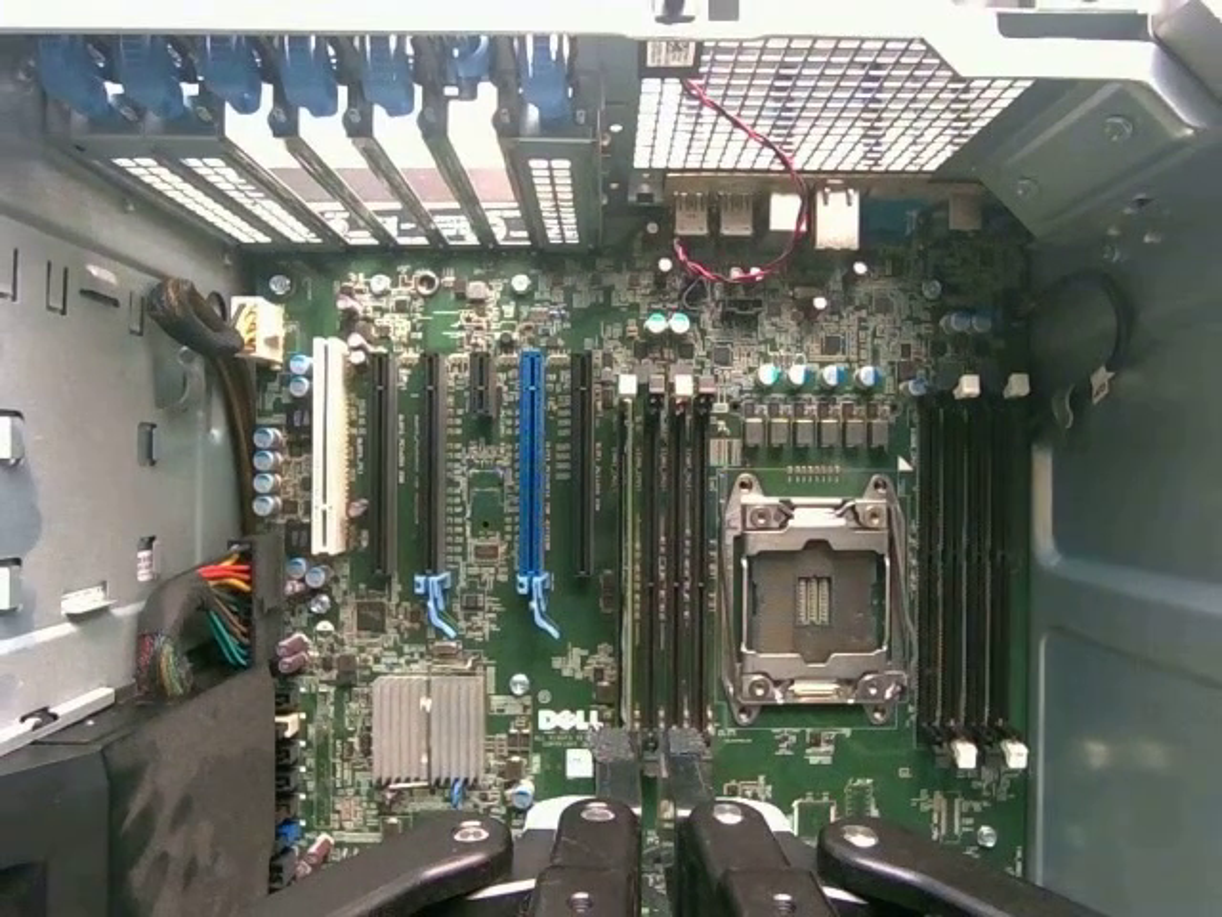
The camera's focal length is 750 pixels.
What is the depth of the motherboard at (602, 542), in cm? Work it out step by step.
Real span: about 30.5 cm
Endpoints: (287, 545), (1024, 539)
Apparent span = sqrt((1024 - 287)^2 + (545 - 539)^2) = 737 px
Depth = focal length * real span / apparent span = 750 * 30.5 / 737 = 31.0 cm
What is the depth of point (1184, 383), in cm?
23.4
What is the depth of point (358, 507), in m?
0.300
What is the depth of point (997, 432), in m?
0.311
